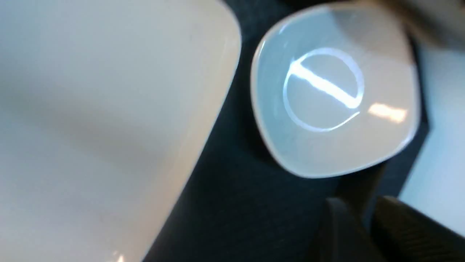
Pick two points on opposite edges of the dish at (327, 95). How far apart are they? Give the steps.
Real span ≈ 12.7 cm
Edge pixels: (253, 110), (415, 67)
Span in the image = sqrt((415 - 253)^2 + (110 - 67)^2) = 168 px
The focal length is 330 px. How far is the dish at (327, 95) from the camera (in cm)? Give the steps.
Depth = focal length * real span / span in the image = 330 * 12.7 / 168 = 24.9 cm
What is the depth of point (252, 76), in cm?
22.5
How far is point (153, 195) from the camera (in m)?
0.25
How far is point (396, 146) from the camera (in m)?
0.25
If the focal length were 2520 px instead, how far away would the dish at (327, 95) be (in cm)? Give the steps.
Depth = focal length * real span / span in the image = 2520 * 12.7 / 168 = 190.5 cm
